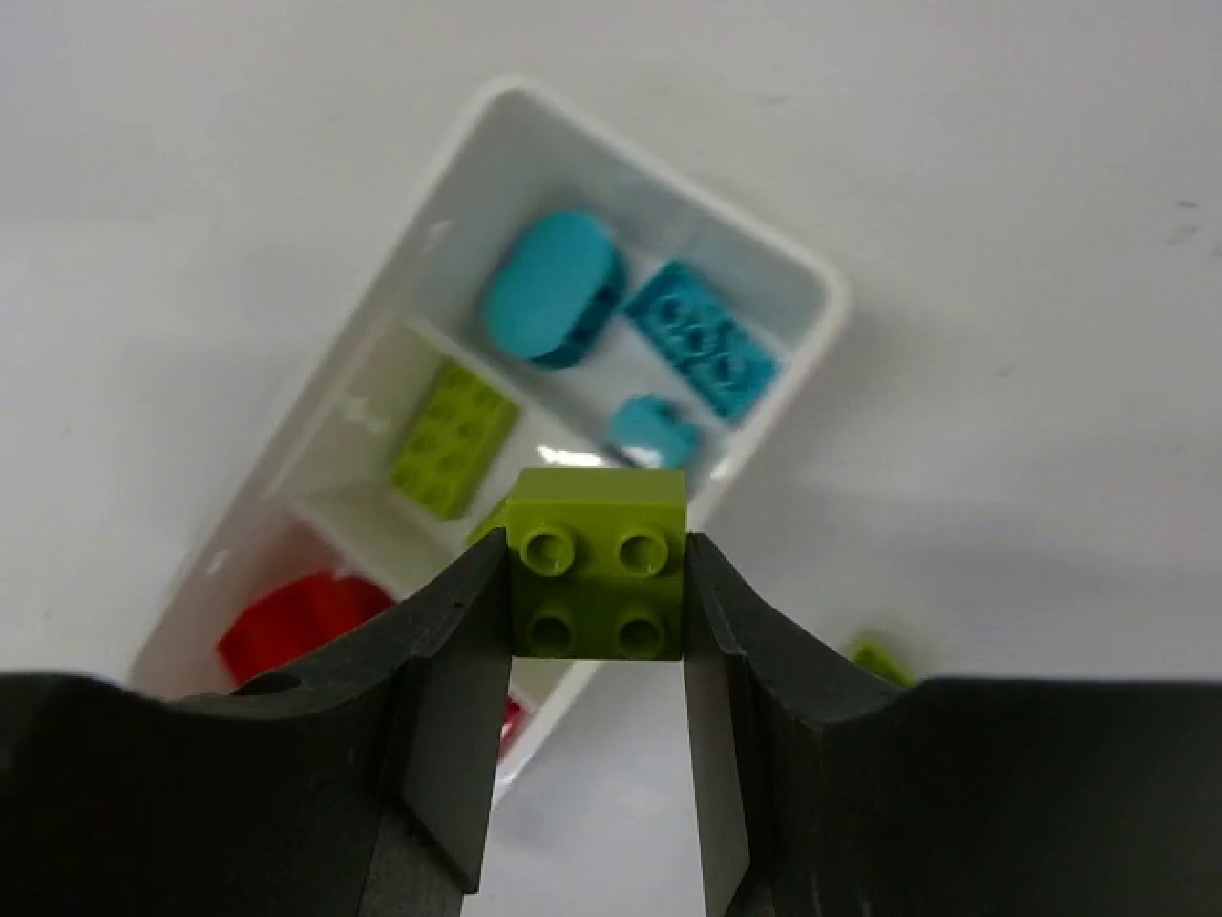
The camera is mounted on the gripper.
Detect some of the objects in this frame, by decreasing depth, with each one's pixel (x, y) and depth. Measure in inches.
white divided tray: [317, 497], 11.7 in
blue toy block: [560, 283], 11.6 in
blue toy block: [684, 319], 11.6 in
blue toy block: [650, 430], 11.2 in
red toy block: [302, 616], 10.4 in

